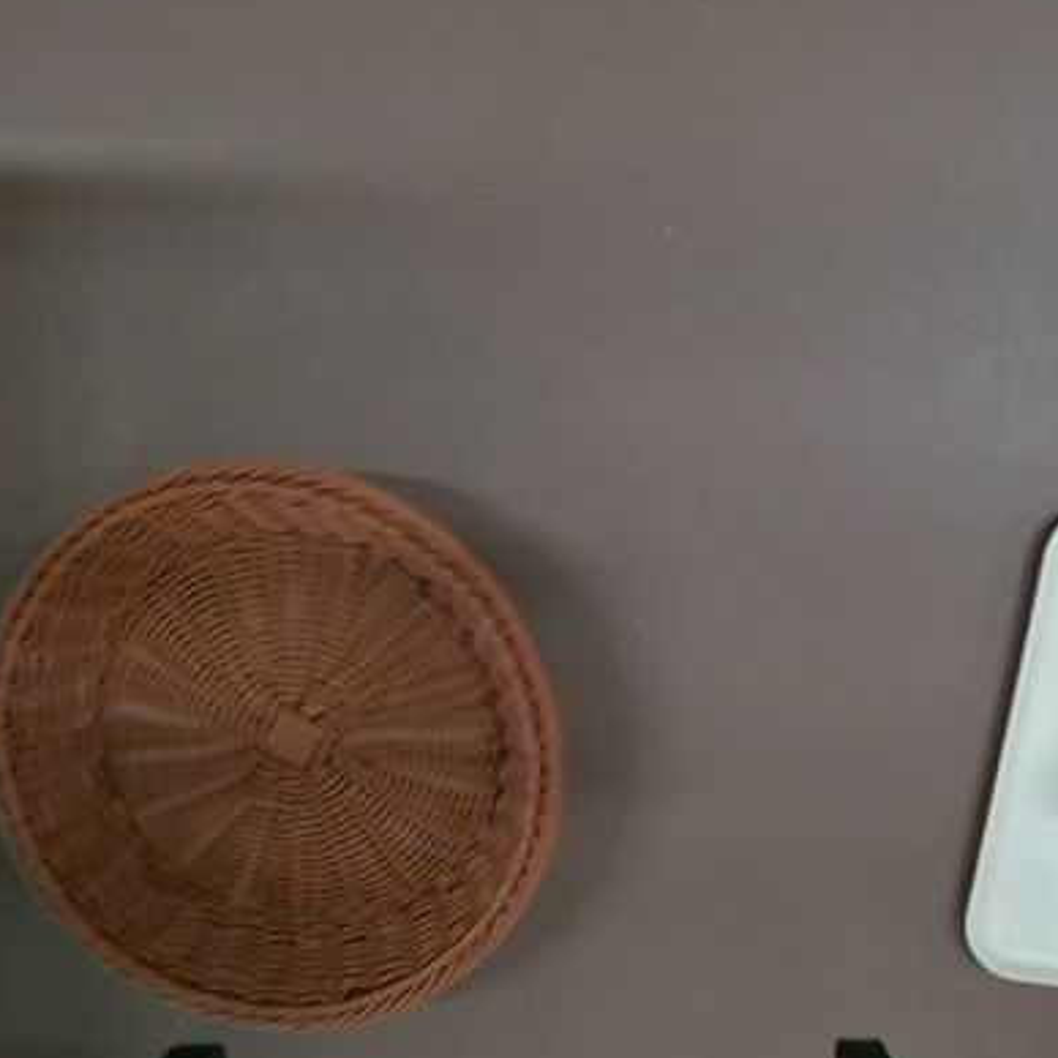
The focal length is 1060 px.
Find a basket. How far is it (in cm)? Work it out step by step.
Location: (274, 729)
Edge pixels: (271, 464), (271, 1023)
Size in the image = 1023 - 464 = 559 px
True size ≈ 28.8 cm
Depth = focal length * true size / size in the image = 1060 * 28.8 / 559 = 54.6 cm
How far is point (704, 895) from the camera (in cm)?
58.5
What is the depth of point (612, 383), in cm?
53.4
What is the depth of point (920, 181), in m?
0.512
